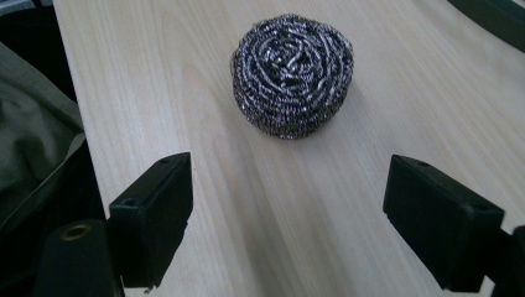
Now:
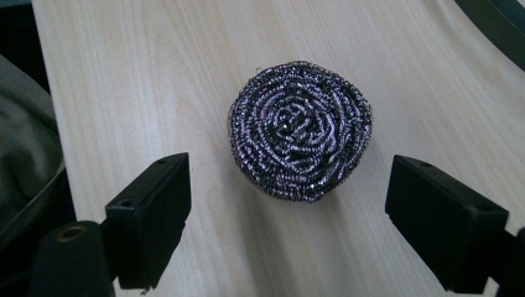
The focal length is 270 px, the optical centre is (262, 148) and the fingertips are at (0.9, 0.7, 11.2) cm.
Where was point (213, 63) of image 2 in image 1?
[213, 33]
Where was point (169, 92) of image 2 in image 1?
[175, 58]
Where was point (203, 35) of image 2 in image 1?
[204, 10]
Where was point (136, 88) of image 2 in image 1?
[146, 56]
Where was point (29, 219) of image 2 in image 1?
[40, 200]
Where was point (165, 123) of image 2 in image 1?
[173, 84]
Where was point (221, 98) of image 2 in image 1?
[221, 61]
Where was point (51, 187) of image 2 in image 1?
[61, 170]
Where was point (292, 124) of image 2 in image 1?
[286, 59]
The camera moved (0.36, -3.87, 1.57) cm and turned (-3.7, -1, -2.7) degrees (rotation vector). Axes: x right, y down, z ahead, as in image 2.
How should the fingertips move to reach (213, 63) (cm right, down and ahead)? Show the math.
Same point in image 1: (213, 33)
Lens distortion: small
With the camera's turn undone = (213, 33) rotated by (3.7, 1, 2.7) degrees = (222, 10)
Disparity in y = 10 - 63 = -53 px
Pixels from centre = 10 - 148 = -138 px
Depth = (focal length * move down - pixels from centre * move ahead) / disparity = (270 * (-3.87) - (-138) * 1.57) / (-53) = (-1044.9 - (-216.66)) / (-53) = -828.24 / (-53) = 15.6 cm
Right of the camera = (x - centre x) * depth / focal length = (213 - 262) * 15.6 / 270 = -2.8 cm
Down from the camera = (y - centre y) * depth / focal length = (63 - 148) * 15.6 / 270 = -4.9 cm
From the fingertips = (right, down, depth) - fingertips = (-2.8, -4.9, 15.6) - (0.9, 0.7, 11.2) = (-3.7, -5.6, 4.4) cm
Between the fingers? no
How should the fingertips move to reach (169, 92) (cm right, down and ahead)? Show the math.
Same point in image 1: (175, 58)
Lens distortion: small
With the camera's turn undone = (175, 58) rotated by (3.7, 1, 2.7) degrees = (183, 35)
Disparity in y = 35 - 92 = -57 px
Pixels from centre = 35 - 148 = -113 px
Depth = (focal length * move down - pixels from centre * move ahead) / disparity = (270 * (-3.87) - (-113) * 1.57) / (-57) = (-1044.9 - (-177.41)) / (-57) = -867.49 / (-57) = 15.2 cm
Right of the camera = (x - centre x) * depth / focal length = (169 - 262) * 15.2 / 270 = -5.2 cm
Down from the camera = (y - centre y) * depth / focal length = (92 - 148) * 15.2 / 270 = -3.2 cm
From the fingertips = (right, down, depth) - fingertips = (-5.2, -3.2, 15.2) - (0.9, 0.7, 11.2) = (-6.1, -3.9, 4.0) cm
Between the fingers? no
